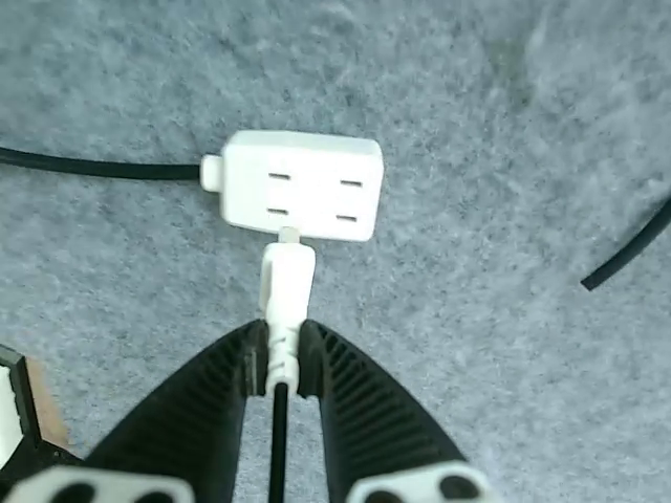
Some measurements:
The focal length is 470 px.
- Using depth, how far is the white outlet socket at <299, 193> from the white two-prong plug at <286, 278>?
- 4.0 cm
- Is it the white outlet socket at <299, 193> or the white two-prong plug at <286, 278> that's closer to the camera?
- the white two-prong plug
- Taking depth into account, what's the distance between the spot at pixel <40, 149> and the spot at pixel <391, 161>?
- 13.0 cm
